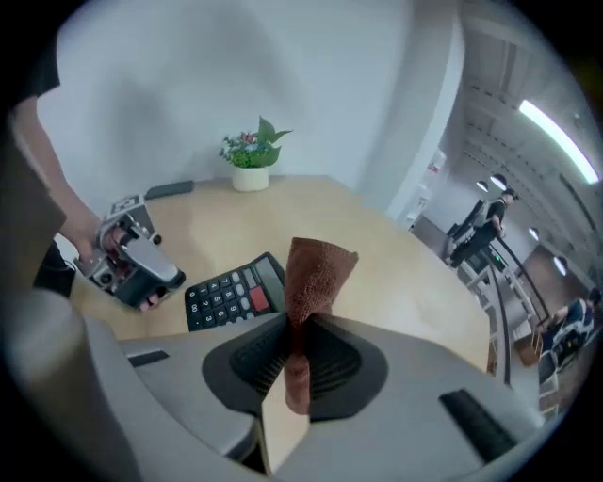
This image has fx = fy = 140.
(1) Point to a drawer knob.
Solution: not in this picture
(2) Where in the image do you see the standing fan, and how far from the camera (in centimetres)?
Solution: not in frame
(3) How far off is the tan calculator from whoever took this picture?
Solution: not in view
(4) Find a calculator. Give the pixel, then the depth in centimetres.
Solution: <234, 294>, 17.1 cm
